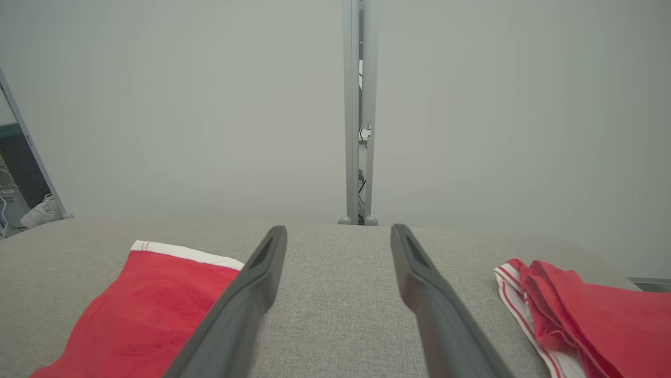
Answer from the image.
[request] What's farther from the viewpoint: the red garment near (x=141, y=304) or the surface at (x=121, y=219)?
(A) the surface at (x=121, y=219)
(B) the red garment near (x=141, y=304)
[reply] (A)
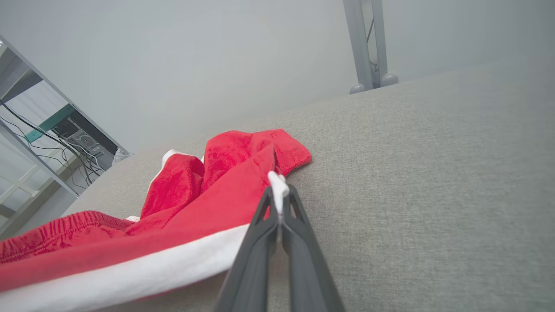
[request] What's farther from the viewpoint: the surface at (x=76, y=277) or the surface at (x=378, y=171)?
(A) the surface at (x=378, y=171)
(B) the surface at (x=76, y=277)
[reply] (A)
